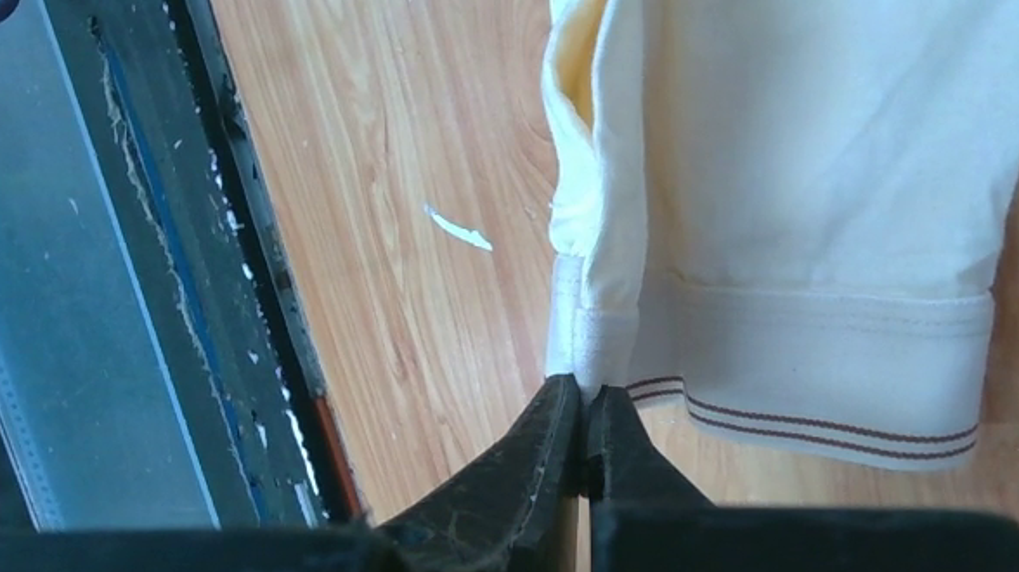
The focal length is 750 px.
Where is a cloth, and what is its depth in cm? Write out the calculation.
Pixel: (796, 39)
Endpoints: (561, 177), (1015, 182)
Span in the image = √((1015 - 561)² + (182 - 177)²) = 454 px
True span ≈ 8.7 cm
Depth = focal length · true span / span in the image = 750 · 8.7 / 454 = 14.4 cm
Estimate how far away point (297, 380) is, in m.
0.35
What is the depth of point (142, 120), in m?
0.36
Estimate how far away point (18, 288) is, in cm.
54.4
